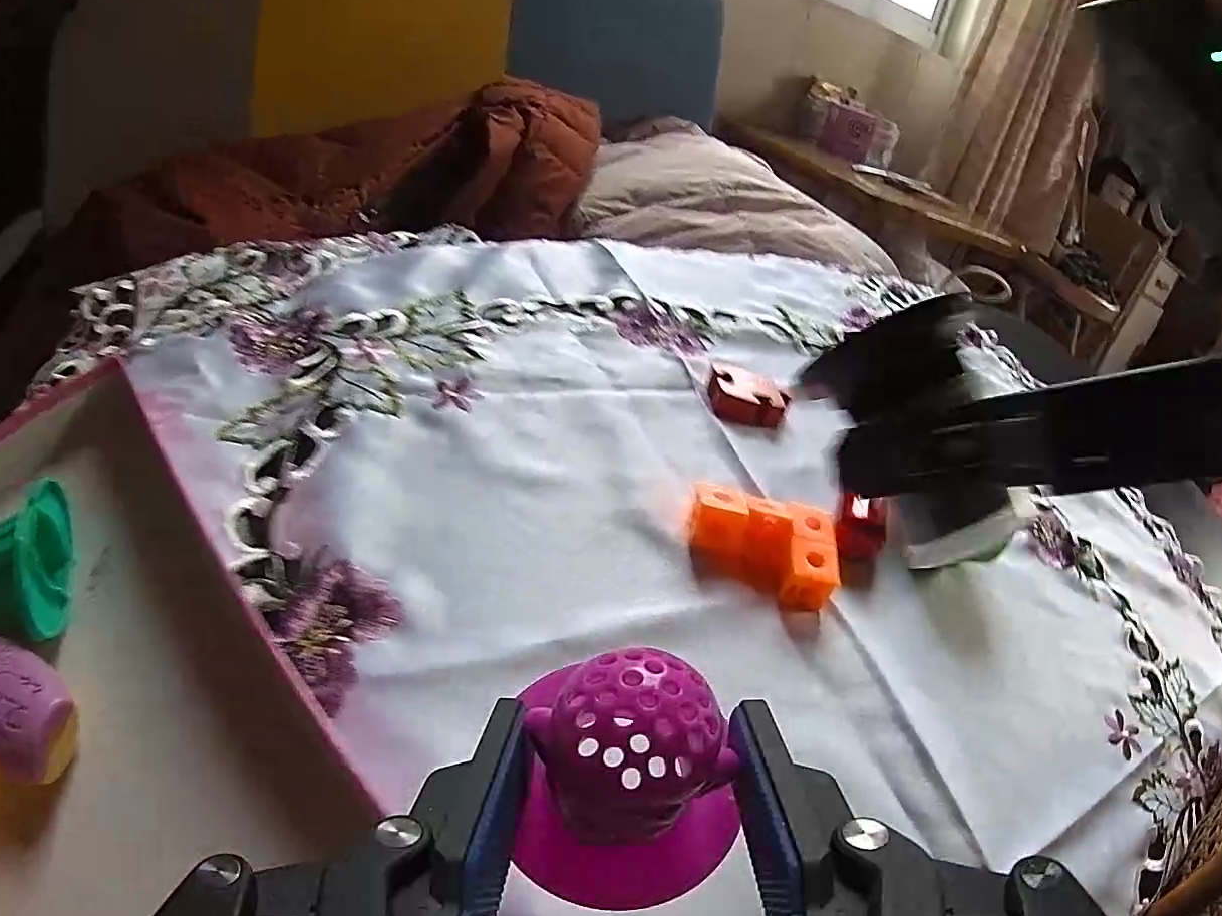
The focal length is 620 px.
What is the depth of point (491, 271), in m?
0.386
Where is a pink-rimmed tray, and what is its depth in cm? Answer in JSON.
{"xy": [200, 758], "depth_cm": 14.6}
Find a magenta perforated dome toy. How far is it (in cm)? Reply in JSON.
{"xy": [629, 817], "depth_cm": 9.4}
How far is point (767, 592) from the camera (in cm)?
24.2
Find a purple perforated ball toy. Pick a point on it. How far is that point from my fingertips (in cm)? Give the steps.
Where the fingertips would meet: pixel (628, 712), depth ≈ 13.1 cm
Purple perforated ball toy: pixel (629, 739), depth ≈ 9.2 cm
Forward = object depth - fingertip depth = 9.2 - 13.1 = -3.9 cm
Right of the fingertips ≈ 0.0 cm
Down from the fingertips ≈ -0.6 cm
Distance = √(forward² + right² + down²) = √((-3.9)² + 0.0² + (-0.6)²) = 3.9 cm
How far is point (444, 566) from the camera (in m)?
0.216
